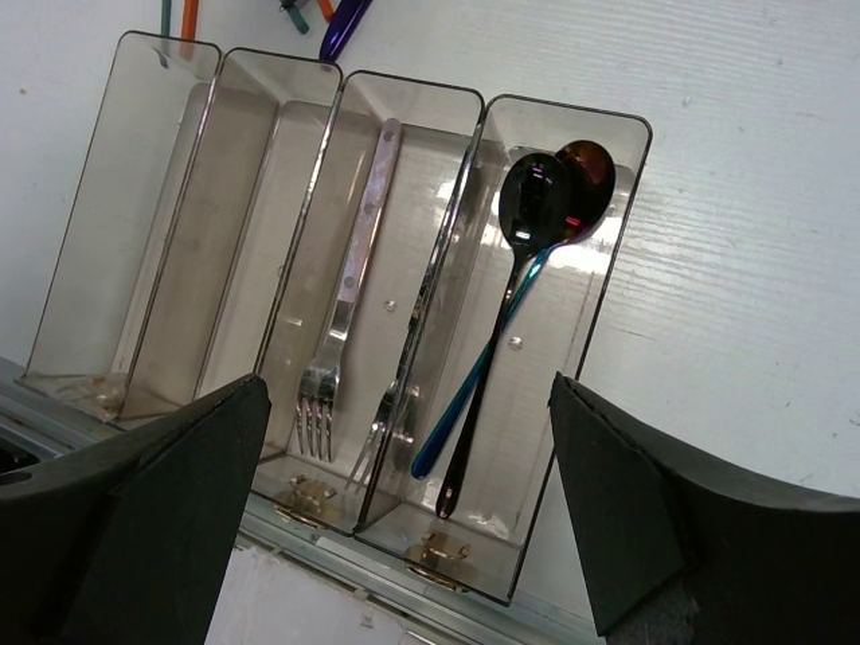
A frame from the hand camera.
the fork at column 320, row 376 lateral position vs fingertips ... Left: 6cm.
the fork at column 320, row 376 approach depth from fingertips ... 10cm.
